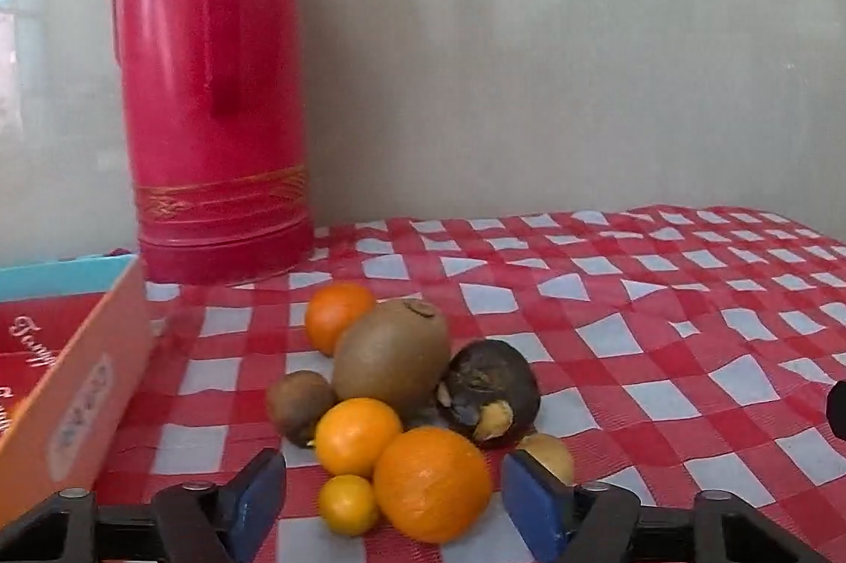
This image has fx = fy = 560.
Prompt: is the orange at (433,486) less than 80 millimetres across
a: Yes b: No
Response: a

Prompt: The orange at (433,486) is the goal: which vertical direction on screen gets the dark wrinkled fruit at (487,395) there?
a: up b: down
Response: b

